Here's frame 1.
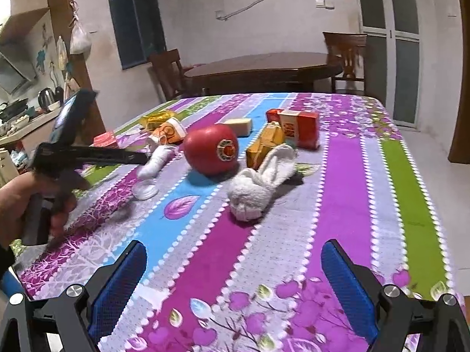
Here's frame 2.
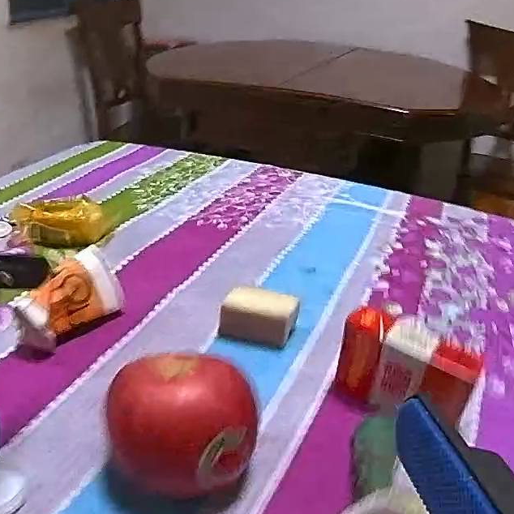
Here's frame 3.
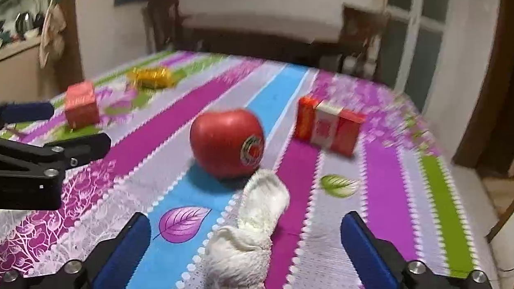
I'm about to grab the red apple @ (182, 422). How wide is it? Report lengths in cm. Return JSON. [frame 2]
{"estimate_cm": 7.0}
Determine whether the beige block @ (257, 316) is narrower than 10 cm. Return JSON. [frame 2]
{"estimate": true}
